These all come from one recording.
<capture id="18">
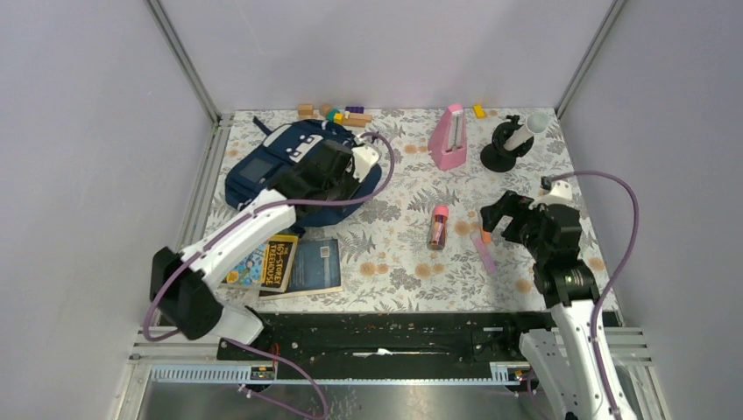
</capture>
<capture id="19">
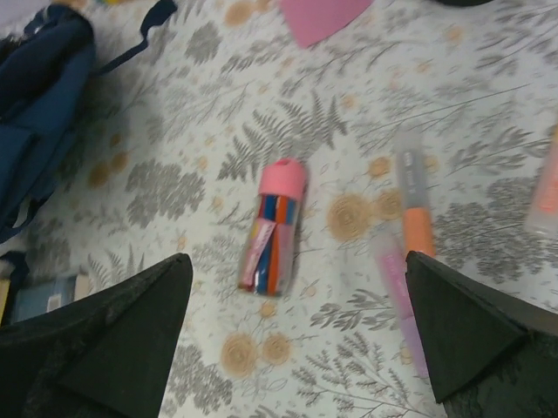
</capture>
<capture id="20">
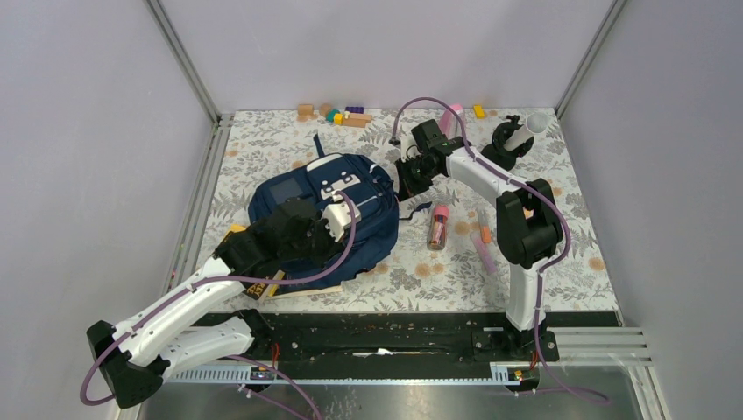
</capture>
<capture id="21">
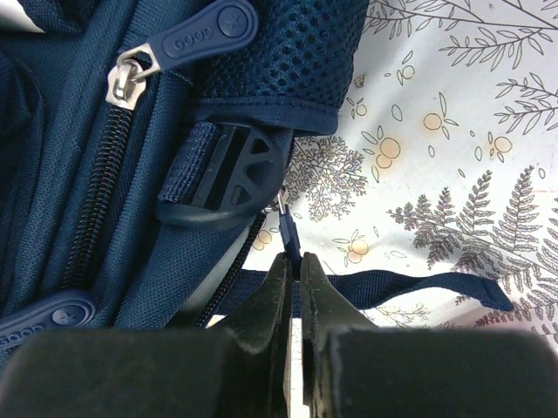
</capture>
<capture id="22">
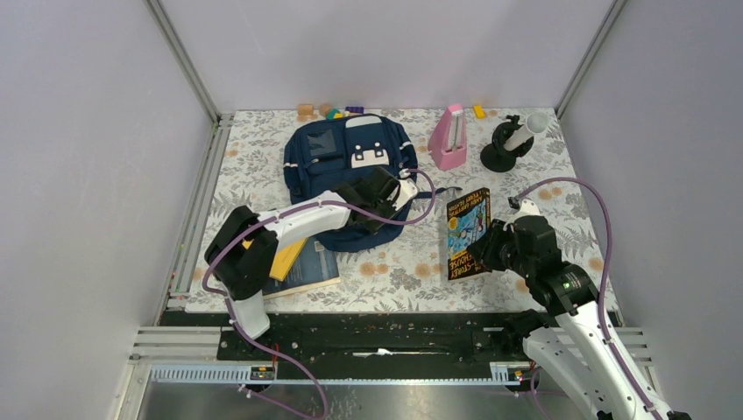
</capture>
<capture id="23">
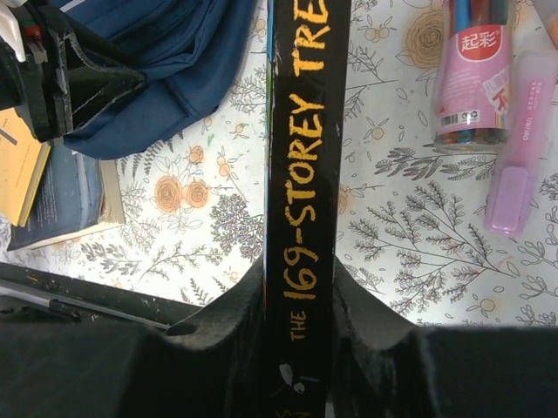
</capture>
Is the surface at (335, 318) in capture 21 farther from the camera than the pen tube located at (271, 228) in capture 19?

nope

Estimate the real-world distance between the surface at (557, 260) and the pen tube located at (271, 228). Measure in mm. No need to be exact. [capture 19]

229

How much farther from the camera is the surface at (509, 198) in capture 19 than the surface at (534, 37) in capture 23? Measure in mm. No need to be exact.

62

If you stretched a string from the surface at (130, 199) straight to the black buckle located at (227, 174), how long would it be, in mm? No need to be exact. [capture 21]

29

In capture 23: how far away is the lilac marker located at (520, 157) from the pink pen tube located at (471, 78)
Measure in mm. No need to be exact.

61

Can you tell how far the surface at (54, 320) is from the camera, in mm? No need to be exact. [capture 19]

84

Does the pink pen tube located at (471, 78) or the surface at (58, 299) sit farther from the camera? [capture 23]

surface at (58, 299)

